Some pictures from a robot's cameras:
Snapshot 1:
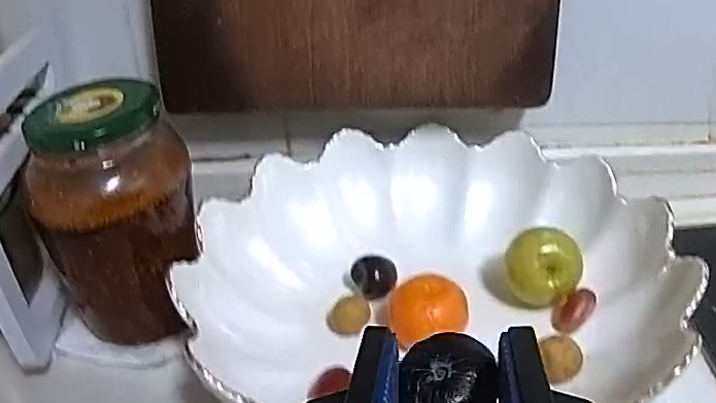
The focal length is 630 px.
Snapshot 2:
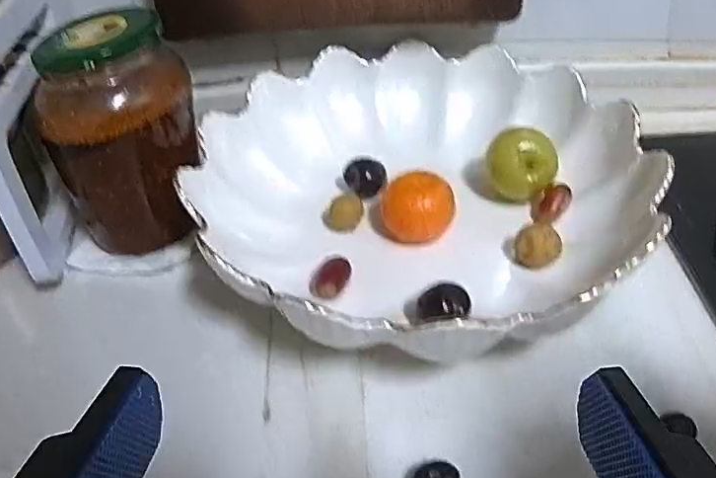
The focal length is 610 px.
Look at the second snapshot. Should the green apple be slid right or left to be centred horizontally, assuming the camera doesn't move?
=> Left.
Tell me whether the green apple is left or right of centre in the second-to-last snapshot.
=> Right.
